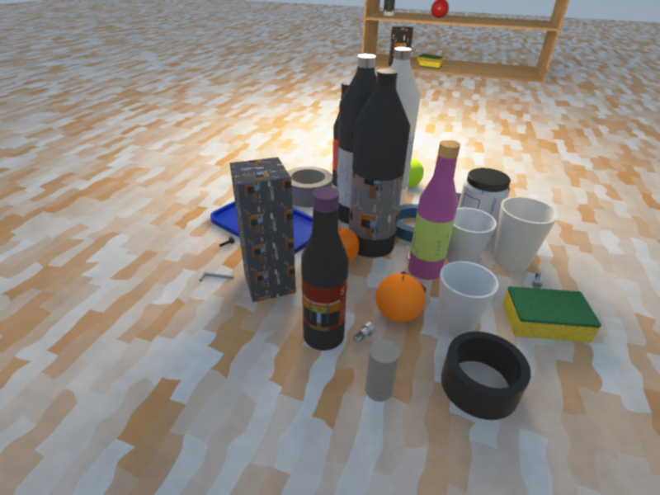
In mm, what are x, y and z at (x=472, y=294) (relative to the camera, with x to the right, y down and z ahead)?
(212, 71, 602)

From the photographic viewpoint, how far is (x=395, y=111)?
0.602m

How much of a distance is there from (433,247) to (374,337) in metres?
0.179

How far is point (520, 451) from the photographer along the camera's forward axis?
1.483ft

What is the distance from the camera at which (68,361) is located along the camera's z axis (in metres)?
0.540

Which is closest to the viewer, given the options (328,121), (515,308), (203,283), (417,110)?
(515,308)

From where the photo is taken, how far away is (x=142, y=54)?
2.164 m

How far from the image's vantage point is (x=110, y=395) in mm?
500

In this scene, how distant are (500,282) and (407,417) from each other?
32.0cm

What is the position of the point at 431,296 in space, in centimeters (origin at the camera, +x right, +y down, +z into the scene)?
(16.6, 8.0, 65.7)

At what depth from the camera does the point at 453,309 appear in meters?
0.555

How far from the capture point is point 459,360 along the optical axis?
0.544 meters

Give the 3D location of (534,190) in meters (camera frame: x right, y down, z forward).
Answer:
(0.489, -0.135, 0.966)

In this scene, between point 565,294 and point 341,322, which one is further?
point 565,294

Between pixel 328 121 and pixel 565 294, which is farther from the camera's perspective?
pixel 328 121

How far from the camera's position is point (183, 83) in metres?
1.701

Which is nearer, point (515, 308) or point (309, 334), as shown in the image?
point (309, 334)

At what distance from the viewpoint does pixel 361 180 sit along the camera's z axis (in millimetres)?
660

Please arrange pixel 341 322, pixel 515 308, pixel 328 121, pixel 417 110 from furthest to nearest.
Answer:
pixel 328 121 → pixel 417 110 → pixel 515 308 → pixel 341 322

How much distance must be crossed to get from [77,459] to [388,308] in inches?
16.10

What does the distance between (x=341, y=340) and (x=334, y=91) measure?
131.3 cm

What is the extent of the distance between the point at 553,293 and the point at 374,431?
353 millimetres

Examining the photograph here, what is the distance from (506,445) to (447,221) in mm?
314
